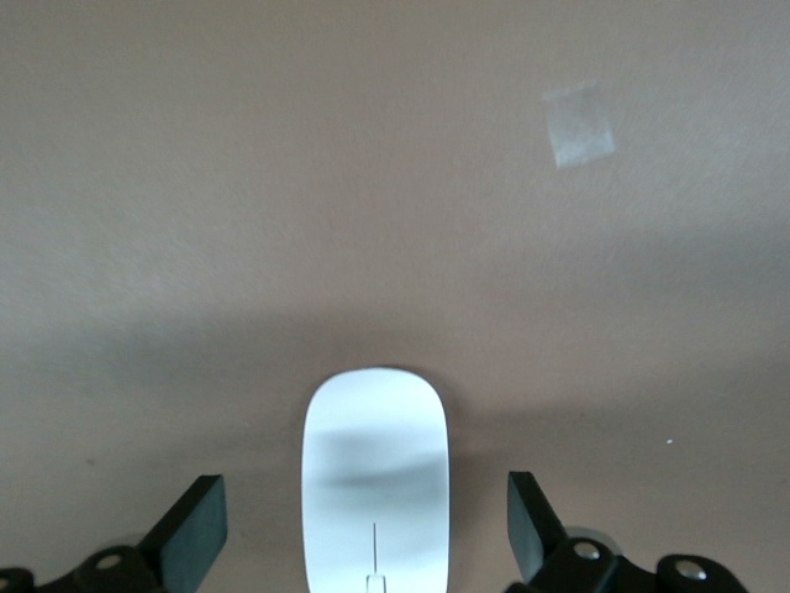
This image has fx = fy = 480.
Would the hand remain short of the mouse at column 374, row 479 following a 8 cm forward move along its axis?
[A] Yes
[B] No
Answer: B
